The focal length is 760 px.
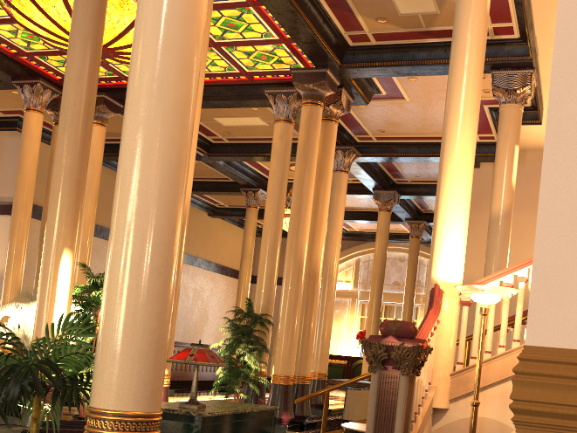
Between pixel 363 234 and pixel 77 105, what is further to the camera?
pixel 363 234

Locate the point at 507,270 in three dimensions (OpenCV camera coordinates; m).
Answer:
(2.15, 0.52, 7.33)

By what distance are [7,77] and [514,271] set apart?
437 inches

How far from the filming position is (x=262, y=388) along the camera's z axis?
1301cm

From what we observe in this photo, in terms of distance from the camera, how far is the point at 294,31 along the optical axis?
11461mm

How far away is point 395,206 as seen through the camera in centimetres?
2262

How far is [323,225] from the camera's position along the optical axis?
13.2 metres

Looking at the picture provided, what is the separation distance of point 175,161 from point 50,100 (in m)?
12.1

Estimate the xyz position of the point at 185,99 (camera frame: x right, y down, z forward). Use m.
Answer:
(-0.51, -0.57, 3.93)

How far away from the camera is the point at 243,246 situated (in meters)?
21.9

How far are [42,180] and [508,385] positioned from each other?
15114 millimetres

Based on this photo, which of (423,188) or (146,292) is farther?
(423,188)

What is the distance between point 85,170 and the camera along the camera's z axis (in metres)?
8.41

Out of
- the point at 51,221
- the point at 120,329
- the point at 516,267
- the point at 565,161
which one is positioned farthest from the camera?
the point at 51,221

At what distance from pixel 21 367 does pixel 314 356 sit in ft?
42.4

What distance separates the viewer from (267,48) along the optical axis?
1291 centimetres

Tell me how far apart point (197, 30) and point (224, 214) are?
76.6 feet

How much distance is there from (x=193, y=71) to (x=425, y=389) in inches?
166

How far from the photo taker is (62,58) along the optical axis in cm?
1441

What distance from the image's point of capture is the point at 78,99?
8425 millimetres

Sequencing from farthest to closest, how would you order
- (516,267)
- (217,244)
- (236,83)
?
(217,244) > (236,83) > (516,267)

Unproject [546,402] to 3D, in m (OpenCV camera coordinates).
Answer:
(0.58, 0.41, 1.63)

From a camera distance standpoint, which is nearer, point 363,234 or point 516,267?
point 516,267
